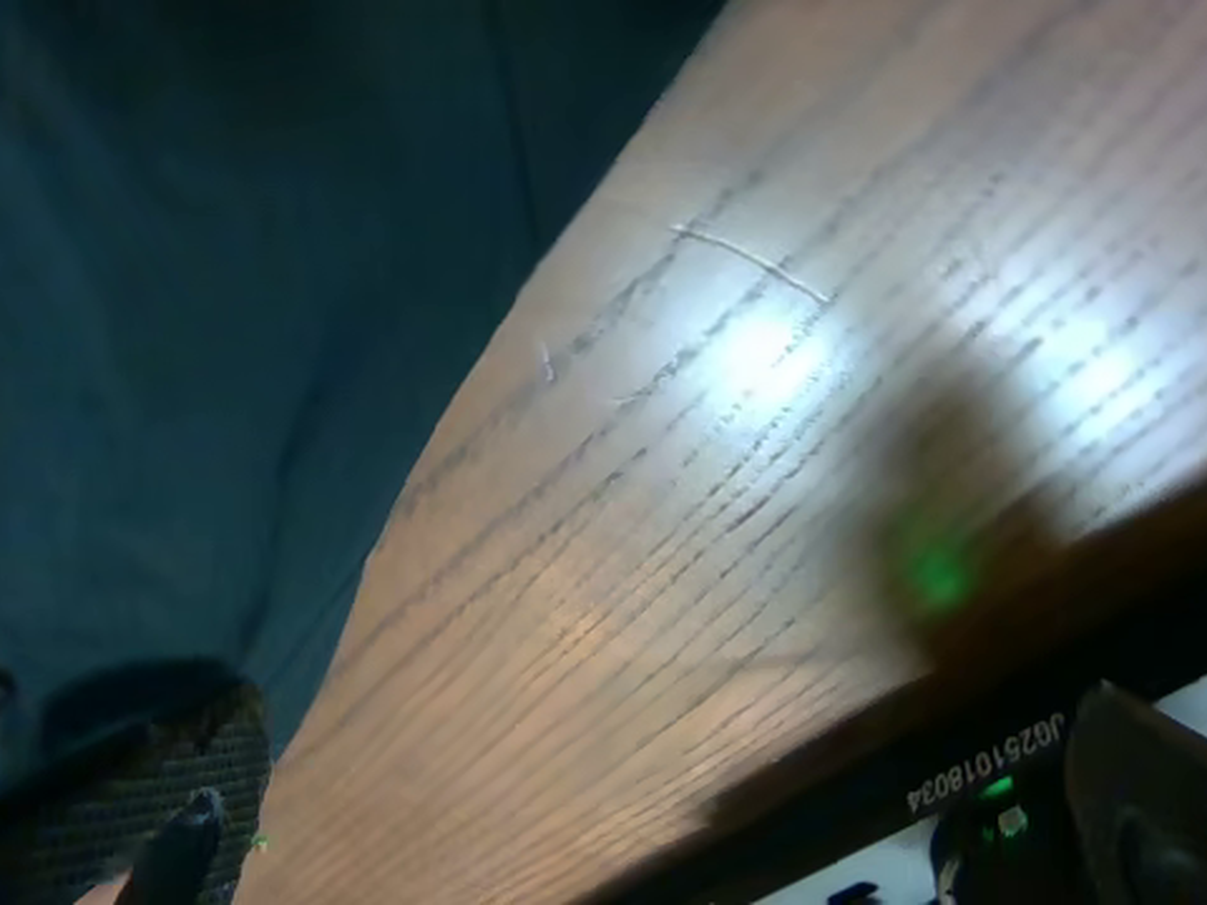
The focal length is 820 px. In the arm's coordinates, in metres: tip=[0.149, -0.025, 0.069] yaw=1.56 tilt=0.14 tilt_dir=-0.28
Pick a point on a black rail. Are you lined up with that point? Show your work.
Black rail: at (1180, 659)
Spot straight below the gripper: (687, 392)
Error right in the image ≈ 0.104 m
Error up in the image ≈ -0.046 m
Image right, in the arm's axes = (cos(yaw), sin(yaw)) = (cos(1.56), sin(1.56)) = (0.011, 1.000)
Image up, in the arm's axes = (-sin(yaw), cos(yaw)) = (-1.000, 0.011)
Move = error right × image right + error up × image up = 0.104 × (0.011, 1.000) + (-0.046) × (-1.000, 0.011) = (0.047, 0.103) m
New position = tip + move = (0.149, -0.025) + (0.047, 0.103) = (0.196, 0.078) m
Distance to move = √(0.047² + 0.103²) = 0.113 m
Lined up (within 0.02 m)? 0.113 ≥ 0.02, so no
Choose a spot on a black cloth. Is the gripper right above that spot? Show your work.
Black cloth: at (149, 328)
Spot straight below the gripper: (687, 392)
Error right in the image ≈ -0.111 m
Error up in the image ≈ 0.012 m
Image right, in the arm's axes = (cos(yaw), sin(yaw)) = (cos(1.56), sin(1.56)) = (0.011, 1.000)
Image up, in the arm's axes = (-sin(yaw), cos(yaw)) = (-1.000, 0.011)
Move = error right × image right + error up × image up = -0.111 × (0.011, 1.000) + 0.012 × (-1.000, 0.011) = (-0.013, -0.111) m
New position = tip + move = (0.149, -0.025) + (-0.013, -0.111) = (0.136, -0.136) m
Distance to move = √((-0.013)² + (-0.111)²) = 0.112 m
Lined up (within 0.02 m)? 0.112 ≥ 0.02, so no
